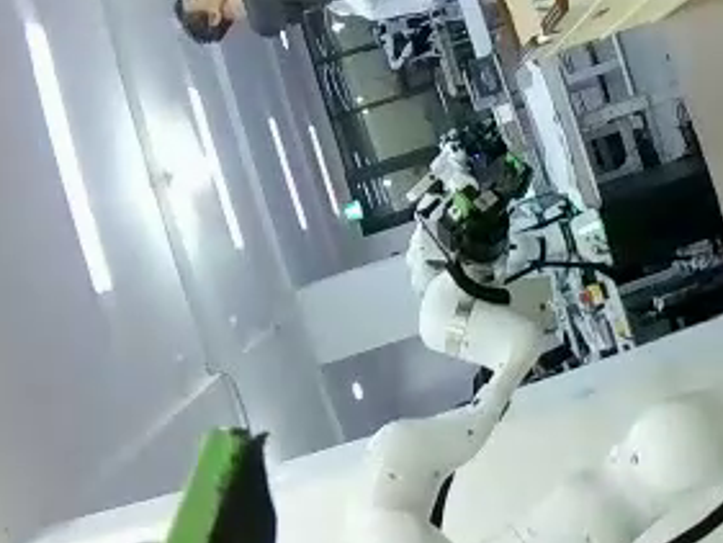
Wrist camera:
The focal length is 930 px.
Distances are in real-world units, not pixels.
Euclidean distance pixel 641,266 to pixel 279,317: 2.39 metres
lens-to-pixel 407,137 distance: 5.94 metres
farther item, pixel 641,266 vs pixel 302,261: pixel 302,261
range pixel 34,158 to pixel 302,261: 3.06 metres
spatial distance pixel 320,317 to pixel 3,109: 3.14 metres
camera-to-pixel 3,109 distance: 2.95 metres
